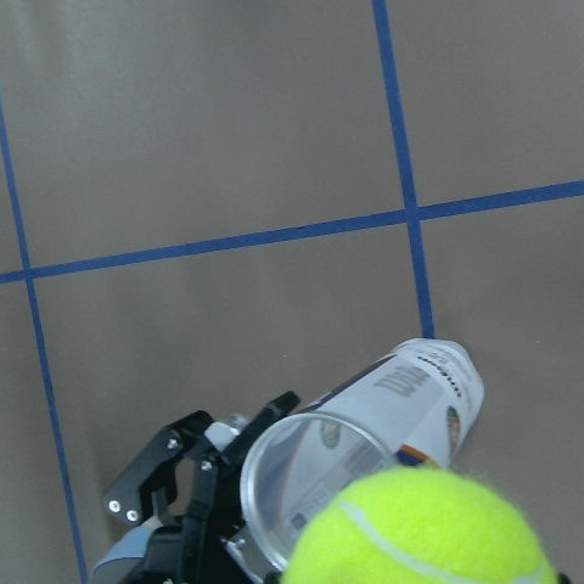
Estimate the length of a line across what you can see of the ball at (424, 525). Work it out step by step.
Real size ≈ 5.8 cm
Edge pixels: (307, 525), (528, 525)
Size in pixels = 528 - 307 = 221 px
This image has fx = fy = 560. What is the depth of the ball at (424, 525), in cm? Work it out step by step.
Distance = focal length · real size / size in pixels = 560 · 5.8 / 221 = 14.7 cm
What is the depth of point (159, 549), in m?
0.262
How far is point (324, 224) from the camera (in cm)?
44.0
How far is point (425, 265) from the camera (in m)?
0.417
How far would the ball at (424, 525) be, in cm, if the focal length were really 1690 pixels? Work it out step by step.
Distance = focal length · real size / size in pixels = 1690 · 5.8 / 221 = 44.4 cm
